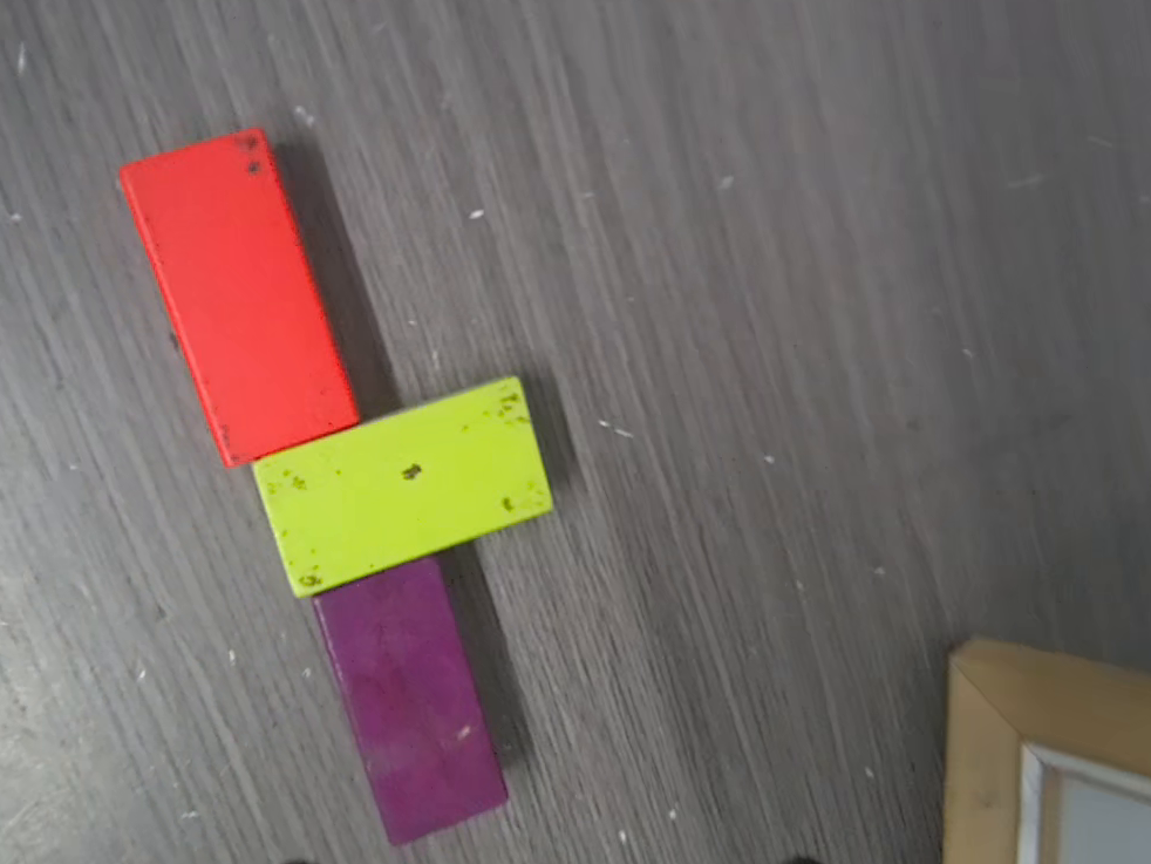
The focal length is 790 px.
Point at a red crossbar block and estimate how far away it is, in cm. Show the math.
Position in the image: (210, 205)
Opposite edges: (171, 319), (309, 271)
Span in the image = √((309 − 171)² + (319 − 271)²) = 146 px
True span ≈ 2.9 cm
Distance from the camera = focal length × true span / span in the image = 790 × 2.9 / 146 = 15.7 cm
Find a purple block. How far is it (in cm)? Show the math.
Position in the image: (389, 621)
Opposite edges: (373, 576), (450, 826)
Span in the image = √((450 − 373)² + (826 − 576)²) = 262 px
True span ≈ 5.7 cm
Distance from the camera = focal length × true span / span in the image = 790 × 5.7 / 262 = 17.2 cm
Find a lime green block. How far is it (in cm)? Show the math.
Position in the image: (421, 480)
Opposite edges: (274, 530), (536, 441)
Span in the image = √((536 − 274)² + (530 − 441)²) = 277 px
True span ≈ 5.9 cm
Distance from the camera = focal length × true span / span in the image = 790 × 5.9 / 277 = 16.8 cm
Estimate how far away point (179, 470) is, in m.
0.18
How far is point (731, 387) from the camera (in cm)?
20.0
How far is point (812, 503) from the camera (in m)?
0.21
